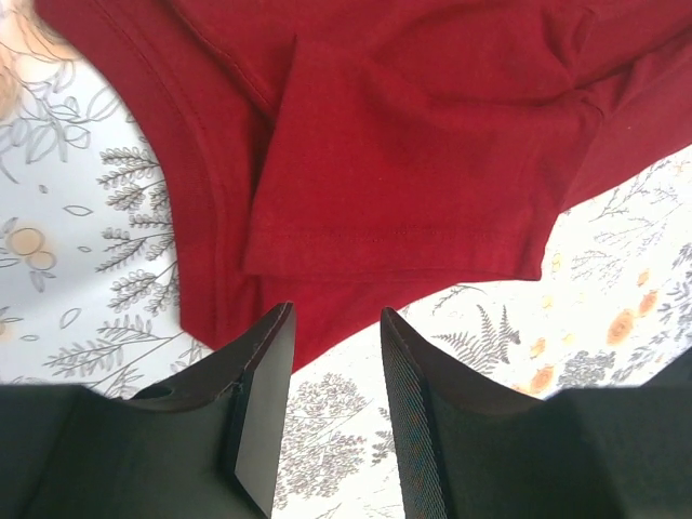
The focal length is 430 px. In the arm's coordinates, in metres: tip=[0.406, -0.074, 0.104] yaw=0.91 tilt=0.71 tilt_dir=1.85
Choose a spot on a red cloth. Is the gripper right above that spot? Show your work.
Red cloth: at (366, 156)
Spot straight below the gripper: (268, 256)
Gap right in the image: about 0.052 m
Gap up in the image: about 0.047 m
Image right, in the arm's axes = (cos(yaw), sin(yaw)) = (cos(0.91), sin(0.91)) = (0.614, 0.790)
Image up, in the arm's axes = (-sin(yaw), cos(yaw)) = (-0.790, 0.614)
Move = gap right * image right + gap up * image up = 0.052 * (0.614, 0.790) + 0.047 * (-0.790, 0.614) = (-0.005, 0.070) m
Target = tip + move = (0.406, -0.074) + (-0.005, 0.070) = (0.401, -0.004) m
Length of the move = sqrt((-0.005)^2 + 0.070^2) = 0.070 m
Lined up (within 0.02 m)? 0.070 >= 0.02, so no
